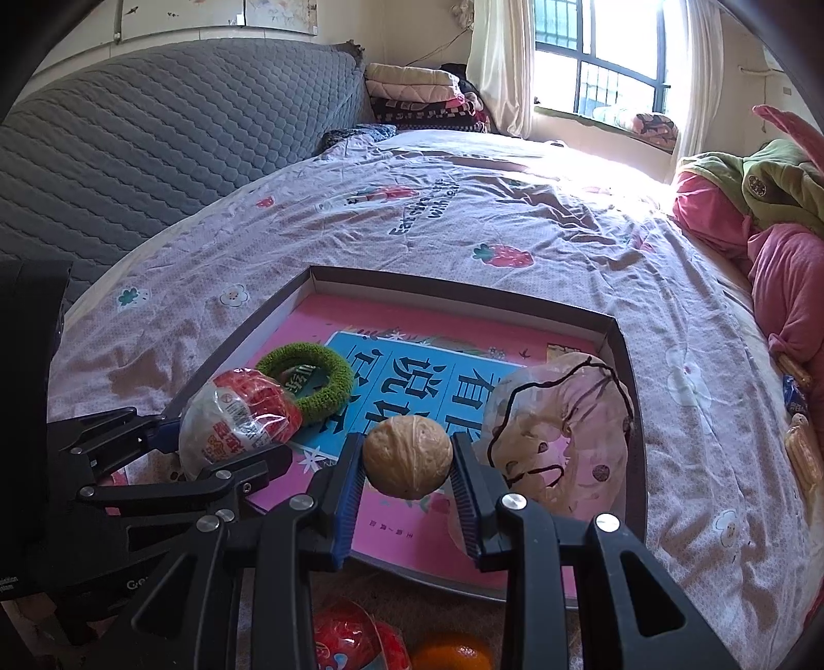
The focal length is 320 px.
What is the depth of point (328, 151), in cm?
73.2
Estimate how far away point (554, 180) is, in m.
0.585
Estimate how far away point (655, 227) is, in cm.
44.1
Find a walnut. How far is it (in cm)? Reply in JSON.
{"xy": [407, 456], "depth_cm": 10.0}
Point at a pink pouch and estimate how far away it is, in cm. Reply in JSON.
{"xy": [562, 428], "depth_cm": 14.1}
